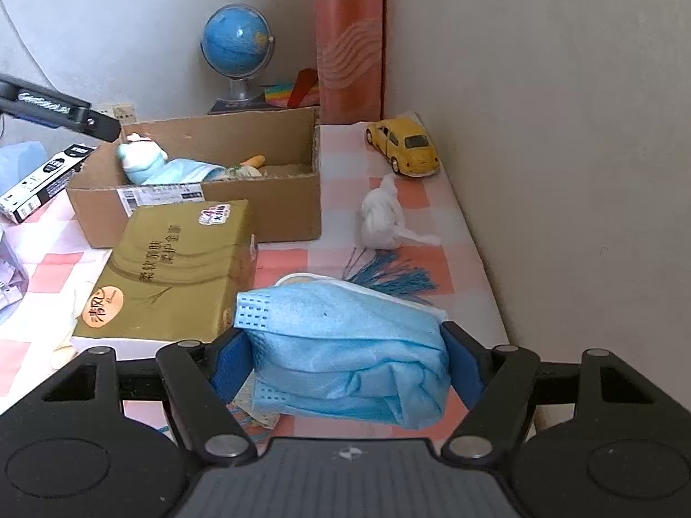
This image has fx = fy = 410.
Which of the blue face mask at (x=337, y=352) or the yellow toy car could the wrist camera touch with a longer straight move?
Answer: the yellow toy car
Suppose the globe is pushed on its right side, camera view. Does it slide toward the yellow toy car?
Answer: no
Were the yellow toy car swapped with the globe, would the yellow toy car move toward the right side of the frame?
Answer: no
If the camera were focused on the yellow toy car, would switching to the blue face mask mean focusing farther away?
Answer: no
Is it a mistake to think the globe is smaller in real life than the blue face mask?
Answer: yes
